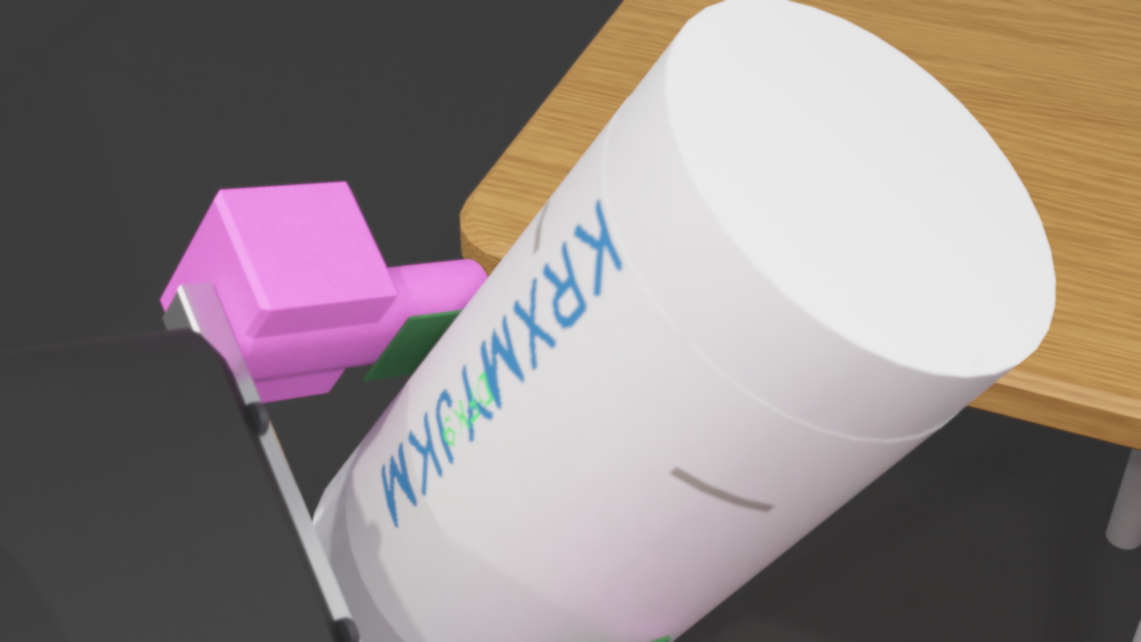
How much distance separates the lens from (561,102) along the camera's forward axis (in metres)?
0.951

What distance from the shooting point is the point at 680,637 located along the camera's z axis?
1.225 m

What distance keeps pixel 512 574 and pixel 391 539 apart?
0.080 feet

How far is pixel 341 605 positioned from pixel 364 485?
32 millimetres

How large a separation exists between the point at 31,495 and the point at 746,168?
0.318 ft

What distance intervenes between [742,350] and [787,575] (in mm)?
1116

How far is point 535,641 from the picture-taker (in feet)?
0.775

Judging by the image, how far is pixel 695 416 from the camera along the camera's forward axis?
0.196 metres

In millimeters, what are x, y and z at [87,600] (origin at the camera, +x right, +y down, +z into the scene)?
(-59, 34, 195)

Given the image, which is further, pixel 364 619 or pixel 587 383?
pixel 364 619

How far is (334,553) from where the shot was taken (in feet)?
0.848

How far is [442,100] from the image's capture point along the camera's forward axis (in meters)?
1.828

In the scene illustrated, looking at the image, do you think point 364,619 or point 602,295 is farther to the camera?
point 364,619

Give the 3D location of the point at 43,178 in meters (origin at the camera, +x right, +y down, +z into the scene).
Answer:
(-0.557, -0.150, 1.698)

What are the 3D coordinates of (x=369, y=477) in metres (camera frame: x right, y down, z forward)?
(-0.031, 0.024, 0.250)

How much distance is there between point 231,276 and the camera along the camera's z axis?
9.40 inches

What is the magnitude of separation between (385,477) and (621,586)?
4.3cm

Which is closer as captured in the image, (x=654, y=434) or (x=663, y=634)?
(x=654, y=434)

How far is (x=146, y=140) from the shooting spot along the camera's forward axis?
1757 mm

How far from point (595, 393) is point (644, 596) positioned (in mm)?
37

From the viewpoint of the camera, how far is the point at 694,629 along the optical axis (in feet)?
4.040
